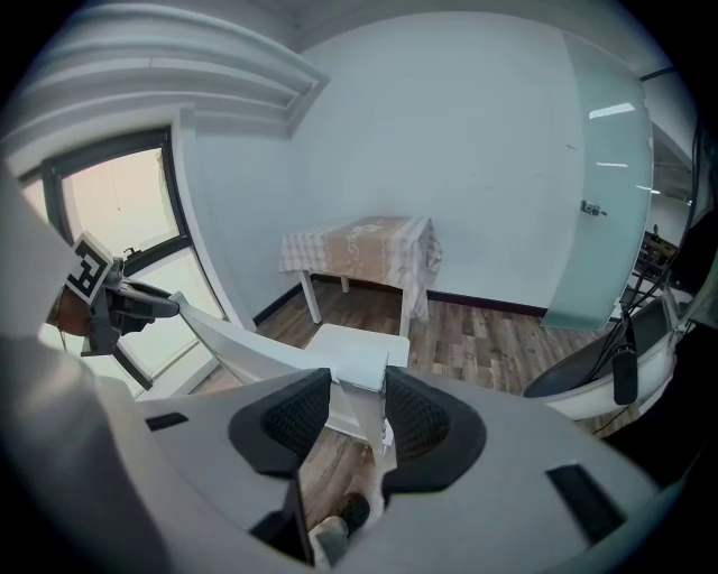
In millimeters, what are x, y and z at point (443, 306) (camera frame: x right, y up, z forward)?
(788, -200, 1405)

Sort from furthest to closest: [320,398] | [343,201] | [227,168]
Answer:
[343,201] > [227,168] > [320,398]

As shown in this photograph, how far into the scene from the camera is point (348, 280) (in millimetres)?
1785

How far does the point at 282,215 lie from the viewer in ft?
4.792

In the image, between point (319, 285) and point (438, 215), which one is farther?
point (319, 285)

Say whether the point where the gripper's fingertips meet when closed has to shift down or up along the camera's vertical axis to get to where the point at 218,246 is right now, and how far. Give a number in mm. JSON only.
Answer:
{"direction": "up", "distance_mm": 317}

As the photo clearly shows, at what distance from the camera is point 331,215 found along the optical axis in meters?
1.526

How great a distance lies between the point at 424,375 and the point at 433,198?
4.372 feet

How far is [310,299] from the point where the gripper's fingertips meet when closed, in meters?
1.203

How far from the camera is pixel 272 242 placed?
1.414 meters

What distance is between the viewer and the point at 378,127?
3.266ft

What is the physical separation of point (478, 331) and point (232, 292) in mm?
1886

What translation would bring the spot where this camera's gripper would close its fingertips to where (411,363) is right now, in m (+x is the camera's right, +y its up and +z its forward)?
(0.359, -0.449, 0.876)

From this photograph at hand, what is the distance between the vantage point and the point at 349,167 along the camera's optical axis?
4.092 ft

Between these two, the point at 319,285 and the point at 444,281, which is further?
the point at 319,285

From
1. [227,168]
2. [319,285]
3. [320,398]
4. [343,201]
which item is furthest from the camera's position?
[319,285]

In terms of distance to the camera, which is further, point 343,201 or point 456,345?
point 343,201

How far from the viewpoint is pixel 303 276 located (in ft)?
3.794

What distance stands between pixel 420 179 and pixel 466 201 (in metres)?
0.365

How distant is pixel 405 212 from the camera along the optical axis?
1238mm

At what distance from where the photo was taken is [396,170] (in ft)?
3.660

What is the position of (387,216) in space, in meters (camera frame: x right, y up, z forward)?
(0.251, 0.525, 1.255)

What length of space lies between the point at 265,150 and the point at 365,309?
166.6 centimetres

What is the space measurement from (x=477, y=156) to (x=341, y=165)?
1041 millimetres

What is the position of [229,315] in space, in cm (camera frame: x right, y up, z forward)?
(-108.6, -27.1, 125.8)

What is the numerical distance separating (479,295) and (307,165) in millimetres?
1949

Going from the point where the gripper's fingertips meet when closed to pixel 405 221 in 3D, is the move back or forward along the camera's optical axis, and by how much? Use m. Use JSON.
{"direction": "forward", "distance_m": 0.927}
